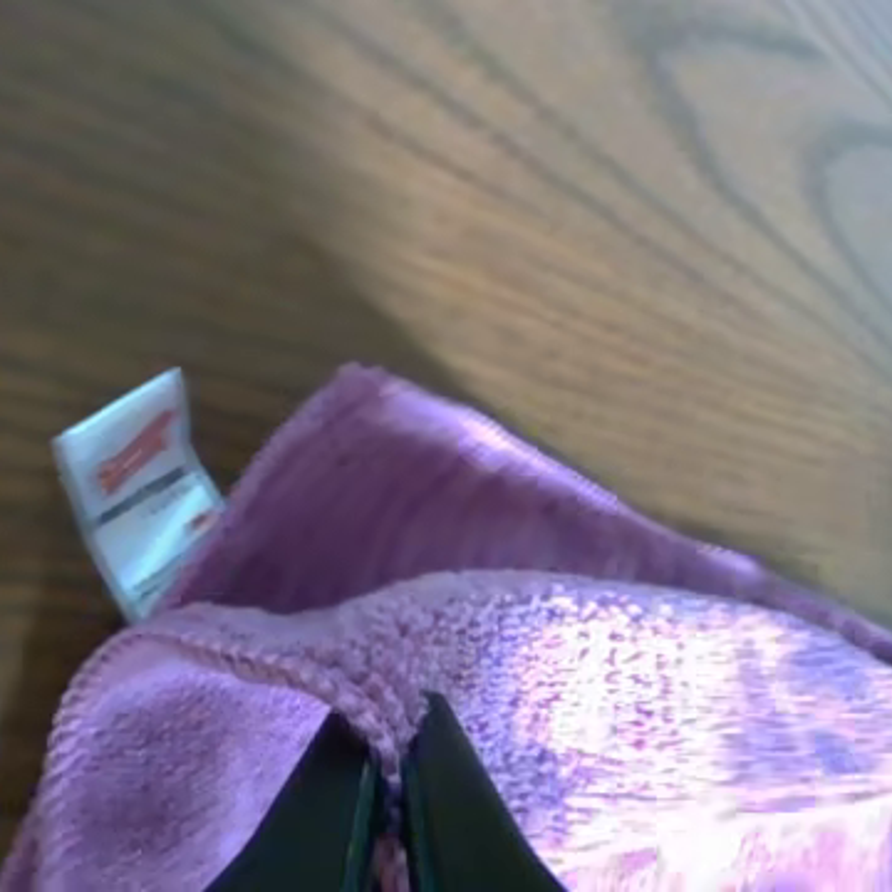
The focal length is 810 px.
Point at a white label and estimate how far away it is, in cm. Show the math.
Pixel: (137, 486)
Edge pixels: (113, 402), (173, 575)
Apparent size = sqrt((173 - 113)^2 + (575 - 402)^2) = 183 px
True size ≈ 3.0 cm
Distance from the camera = focal length * true size / apparent size = 810 * 3.0 / 183 = 13.3 cm
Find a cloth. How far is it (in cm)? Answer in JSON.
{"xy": [628, 695], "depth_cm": 17.9}
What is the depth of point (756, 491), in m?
0.242
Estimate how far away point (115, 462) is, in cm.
12.8
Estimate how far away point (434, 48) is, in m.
0.168
